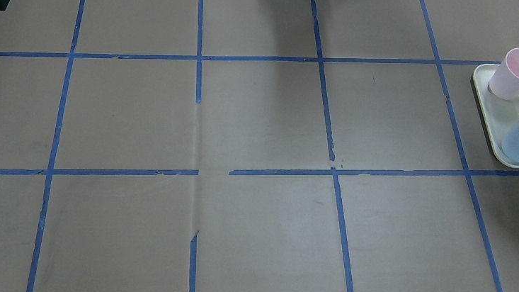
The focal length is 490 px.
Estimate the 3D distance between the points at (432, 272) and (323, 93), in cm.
35.8
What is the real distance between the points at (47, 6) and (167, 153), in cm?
42.2
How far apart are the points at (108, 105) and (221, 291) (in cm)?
38.7
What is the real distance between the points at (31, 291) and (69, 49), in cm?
44.4
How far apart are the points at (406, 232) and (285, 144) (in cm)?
24.6
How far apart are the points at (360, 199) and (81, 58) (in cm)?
57.8
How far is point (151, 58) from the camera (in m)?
0.960
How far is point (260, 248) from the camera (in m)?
0.797
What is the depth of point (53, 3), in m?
1.024
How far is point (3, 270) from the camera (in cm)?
75.8
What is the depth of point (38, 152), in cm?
85.7
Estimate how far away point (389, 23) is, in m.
1.037
